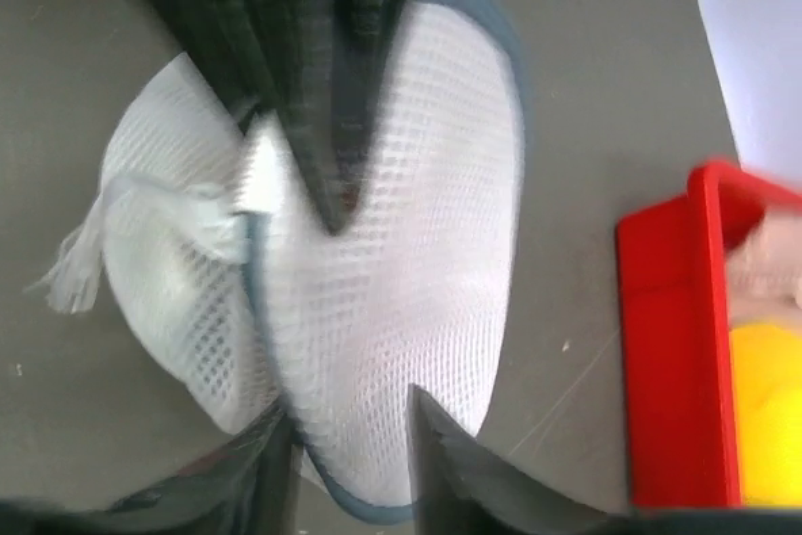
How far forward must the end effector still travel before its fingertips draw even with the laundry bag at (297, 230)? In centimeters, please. That'd be 1.2 cm.
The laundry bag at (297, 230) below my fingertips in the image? No.
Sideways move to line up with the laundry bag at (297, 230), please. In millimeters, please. About 12 mm to the left.
